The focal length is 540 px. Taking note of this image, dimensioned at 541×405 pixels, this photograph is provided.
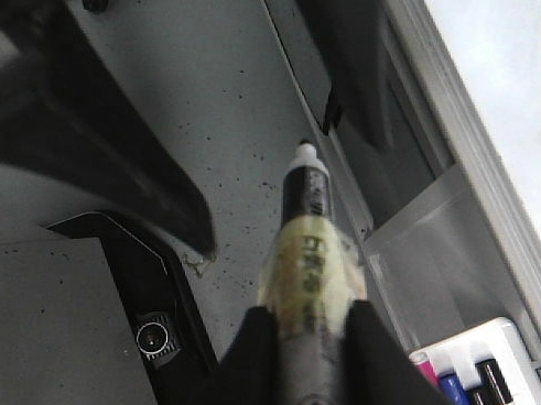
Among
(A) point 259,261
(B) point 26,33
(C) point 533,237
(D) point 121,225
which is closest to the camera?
(B) point 26,33

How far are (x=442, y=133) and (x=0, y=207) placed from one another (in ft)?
3.50

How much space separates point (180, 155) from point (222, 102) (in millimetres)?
147

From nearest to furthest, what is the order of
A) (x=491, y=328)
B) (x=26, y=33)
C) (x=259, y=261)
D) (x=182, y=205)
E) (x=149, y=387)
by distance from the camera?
(x=26, y=33), (x=182, y=205), (x=491, y=328), (x=149, y=387), (x=259, y=261)

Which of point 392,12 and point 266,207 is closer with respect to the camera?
point 392,12

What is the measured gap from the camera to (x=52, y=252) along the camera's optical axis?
73.7 centimetres

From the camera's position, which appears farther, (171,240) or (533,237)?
(171,240)

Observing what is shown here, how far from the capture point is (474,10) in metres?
0.26

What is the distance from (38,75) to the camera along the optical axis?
101 mm

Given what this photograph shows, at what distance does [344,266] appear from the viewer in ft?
0.40

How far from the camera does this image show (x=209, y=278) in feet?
3.52

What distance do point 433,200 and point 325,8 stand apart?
0.33 metres

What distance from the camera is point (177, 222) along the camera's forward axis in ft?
0.46

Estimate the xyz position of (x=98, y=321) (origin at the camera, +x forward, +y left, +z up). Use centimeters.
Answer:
(77.2, 23.7, -16.6)

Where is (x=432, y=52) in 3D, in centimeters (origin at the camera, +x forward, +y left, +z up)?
(27.6, -8.4, 7.8)

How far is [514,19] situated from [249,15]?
3.425 feet

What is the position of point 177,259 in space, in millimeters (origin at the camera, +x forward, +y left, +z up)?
(1071, 180, -111)

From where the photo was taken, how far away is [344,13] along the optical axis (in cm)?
11.2

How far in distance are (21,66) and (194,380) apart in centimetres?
88.6

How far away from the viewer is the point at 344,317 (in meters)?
0.11

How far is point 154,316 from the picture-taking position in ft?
2.91

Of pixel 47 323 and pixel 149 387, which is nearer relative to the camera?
pixel 47 323

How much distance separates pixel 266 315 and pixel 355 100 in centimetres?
5.7
